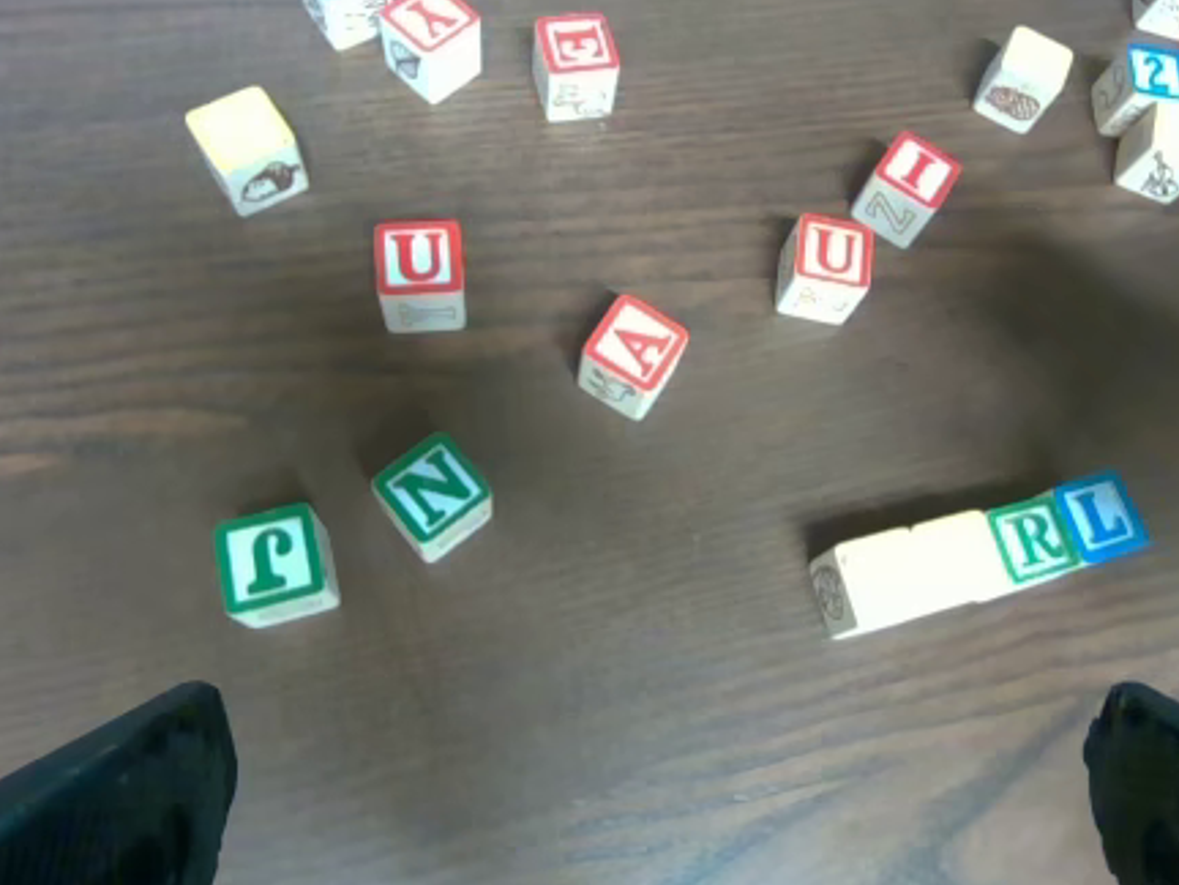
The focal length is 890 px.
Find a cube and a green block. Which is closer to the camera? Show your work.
Cube: at (244, 135), depth ≈ 32.4 cm
Green block: at (432, 487), depth ≈ 28.9 cm
Depths: 28.9 < 32.4
Answer: green block
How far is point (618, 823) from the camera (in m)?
0.29
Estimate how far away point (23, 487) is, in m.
0.30
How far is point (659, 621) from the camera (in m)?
0.32
